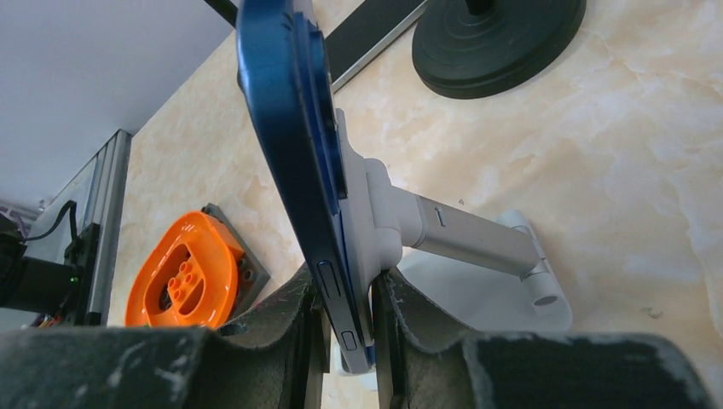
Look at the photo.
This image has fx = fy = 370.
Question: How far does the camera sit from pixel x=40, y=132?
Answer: Roughly 24.4 inches.

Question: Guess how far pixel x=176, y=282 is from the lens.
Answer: It's 11.6 inches away.

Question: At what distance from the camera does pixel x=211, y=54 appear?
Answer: Its depth is about 21.5 inches.

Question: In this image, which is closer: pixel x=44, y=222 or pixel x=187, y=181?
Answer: Pixel x=187, y=181, I think.

